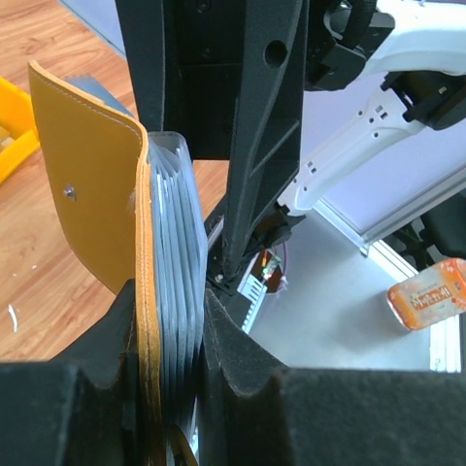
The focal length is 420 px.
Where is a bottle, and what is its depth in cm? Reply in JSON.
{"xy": [444, 291], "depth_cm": 75.3}
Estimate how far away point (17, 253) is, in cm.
52.3
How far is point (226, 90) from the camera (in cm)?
18.8
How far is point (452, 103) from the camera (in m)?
0.430
